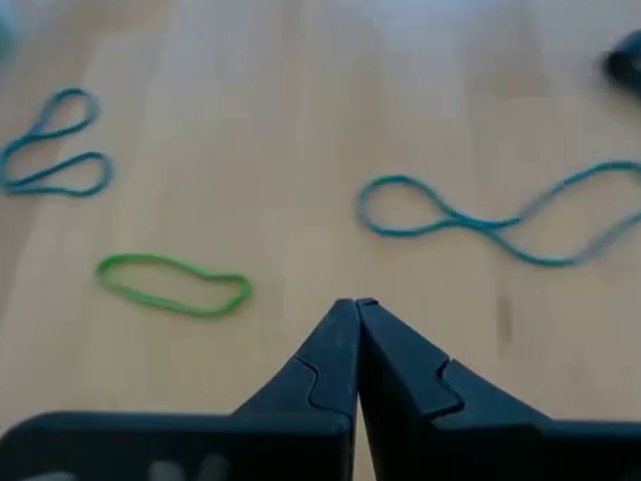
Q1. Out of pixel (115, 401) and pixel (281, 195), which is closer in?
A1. pixel (115, 401)

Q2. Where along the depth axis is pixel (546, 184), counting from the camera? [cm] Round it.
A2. approx. 23 centimeters

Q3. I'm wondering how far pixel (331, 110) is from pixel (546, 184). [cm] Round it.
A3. approx. 12 centimeters

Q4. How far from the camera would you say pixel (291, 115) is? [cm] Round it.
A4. approx. 26 centimeters

